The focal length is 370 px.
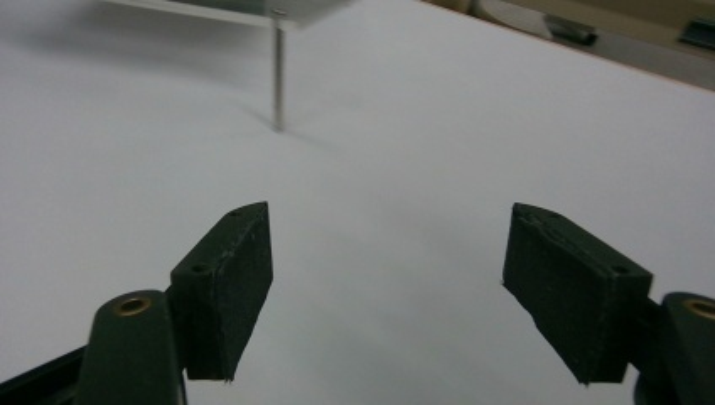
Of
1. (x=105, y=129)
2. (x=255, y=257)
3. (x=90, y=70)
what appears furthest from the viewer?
(x=90, y=70)

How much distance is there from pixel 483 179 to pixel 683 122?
0.675ft

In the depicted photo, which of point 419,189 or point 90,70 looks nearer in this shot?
point 419,189

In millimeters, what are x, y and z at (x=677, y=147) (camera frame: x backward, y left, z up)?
(-275, -242, 41)

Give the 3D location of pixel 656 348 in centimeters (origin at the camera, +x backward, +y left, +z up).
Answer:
(-6.2, -5.1, -2.5)

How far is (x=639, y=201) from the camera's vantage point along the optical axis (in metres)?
0.23

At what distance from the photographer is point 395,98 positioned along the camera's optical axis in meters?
0.29

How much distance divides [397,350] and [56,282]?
0.511 feet

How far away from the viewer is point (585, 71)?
1.129ft

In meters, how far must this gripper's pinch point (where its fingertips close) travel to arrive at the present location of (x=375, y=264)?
0.08

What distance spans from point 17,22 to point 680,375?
1.532ft

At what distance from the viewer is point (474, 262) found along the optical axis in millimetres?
192

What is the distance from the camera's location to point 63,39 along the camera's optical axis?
30.4 centimetres

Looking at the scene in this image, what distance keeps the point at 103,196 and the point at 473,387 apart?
209 millimetres

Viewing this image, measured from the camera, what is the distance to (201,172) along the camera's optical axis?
0.22m

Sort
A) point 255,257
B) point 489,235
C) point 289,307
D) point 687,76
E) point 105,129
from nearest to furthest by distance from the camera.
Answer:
1. point 255,257
2. point 289,307
3. point 489,235
4. point 105,129
5. point 687,76

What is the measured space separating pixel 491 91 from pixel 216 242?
0.947ft

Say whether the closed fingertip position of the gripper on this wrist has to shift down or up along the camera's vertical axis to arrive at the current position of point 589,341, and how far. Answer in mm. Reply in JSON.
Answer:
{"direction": "down", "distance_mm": 20}

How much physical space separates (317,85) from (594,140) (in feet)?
0.71

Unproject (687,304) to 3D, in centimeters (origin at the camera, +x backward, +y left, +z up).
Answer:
(-6.3, -5.7, -1.8)

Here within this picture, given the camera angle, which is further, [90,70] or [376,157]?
[90,70]

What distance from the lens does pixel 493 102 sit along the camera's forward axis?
0.972 feet

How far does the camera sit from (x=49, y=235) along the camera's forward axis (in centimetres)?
18.0

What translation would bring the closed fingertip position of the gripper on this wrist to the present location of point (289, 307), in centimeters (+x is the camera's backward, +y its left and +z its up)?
(-5.4, 4.0, -4.2)

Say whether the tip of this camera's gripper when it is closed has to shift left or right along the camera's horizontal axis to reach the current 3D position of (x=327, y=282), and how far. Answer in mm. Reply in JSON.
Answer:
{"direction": "left", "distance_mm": 23}

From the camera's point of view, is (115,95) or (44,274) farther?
(115,95)

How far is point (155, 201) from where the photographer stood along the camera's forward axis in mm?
200
